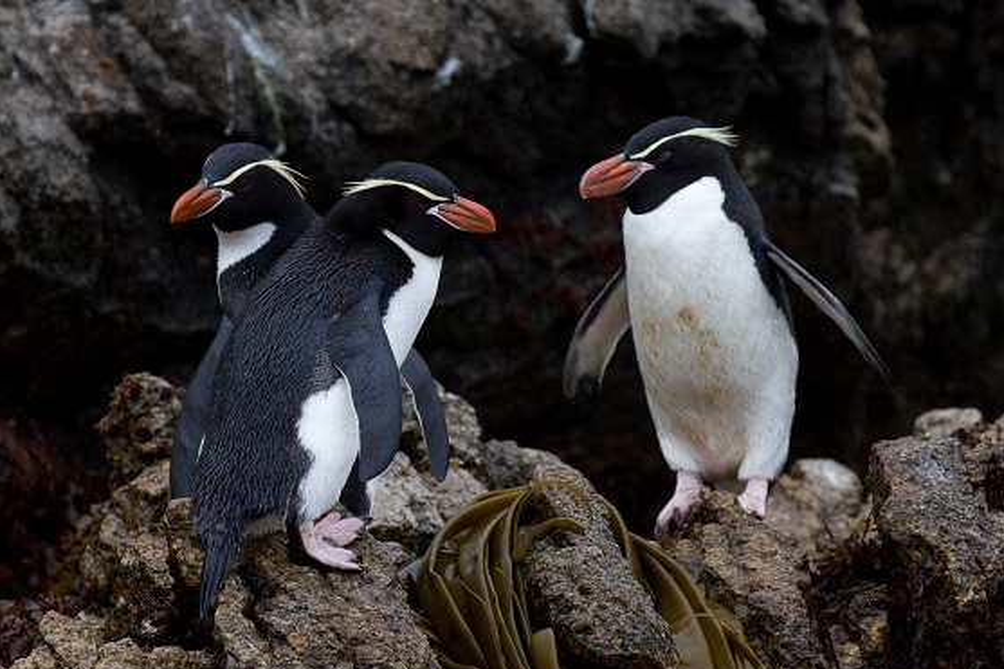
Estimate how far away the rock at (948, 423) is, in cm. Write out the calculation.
Opposite edges: (913, 426), (983, 419)
Real size ~ 27.1 cm
Size in pixels = sqrt((983 - 913)**2 + (426 - 419)**2) = 70 px
Focal length ~ 3250 px
Distance = focal length * real size / size in pixels = 3250 * 27.1 / 70 = 1258.2 cm
